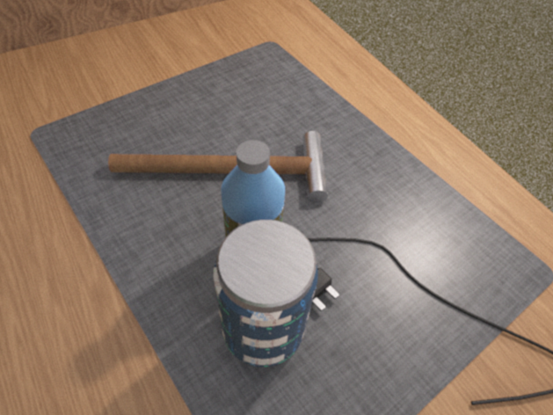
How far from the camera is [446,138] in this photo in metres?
0.663

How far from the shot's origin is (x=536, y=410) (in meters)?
0.430

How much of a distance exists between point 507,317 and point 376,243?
169 millimetres

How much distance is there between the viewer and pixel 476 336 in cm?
47.1

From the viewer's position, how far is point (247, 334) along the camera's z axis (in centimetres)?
37.0

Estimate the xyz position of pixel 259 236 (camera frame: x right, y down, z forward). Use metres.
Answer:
(-0.014, 0.025, 0.361)

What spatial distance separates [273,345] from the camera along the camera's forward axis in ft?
1.277

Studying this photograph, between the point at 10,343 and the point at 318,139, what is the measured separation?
0.442 m

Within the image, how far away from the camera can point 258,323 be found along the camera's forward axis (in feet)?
1.132

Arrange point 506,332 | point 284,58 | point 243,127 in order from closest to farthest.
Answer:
1. point 506,332
2. point 243,127
3. point 284,58

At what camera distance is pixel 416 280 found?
1.657 ft

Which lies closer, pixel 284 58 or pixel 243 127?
pixel 243 127

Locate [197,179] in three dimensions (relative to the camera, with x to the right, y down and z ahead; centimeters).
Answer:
(-10.8, -3.8, 58.8)

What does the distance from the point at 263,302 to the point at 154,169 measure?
1.042 feet

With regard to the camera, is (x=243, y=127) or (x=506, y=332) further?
(x=243, y=127)

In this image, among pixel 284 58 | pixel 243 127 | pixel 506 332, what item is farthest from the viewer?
pixel 284 58

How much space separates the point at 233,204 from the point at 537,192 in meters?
1.749

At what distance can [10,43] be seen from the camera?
2.408 ft

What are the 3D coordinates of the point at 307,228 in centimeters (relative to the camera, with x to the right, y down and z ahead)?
(3.9, 2.6, 54.8)

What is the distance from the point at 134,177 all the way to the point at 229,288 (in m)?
0.316

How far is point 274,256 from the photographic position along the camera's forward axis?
0.351 m

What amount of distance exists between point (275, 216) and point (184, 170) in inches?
8.07
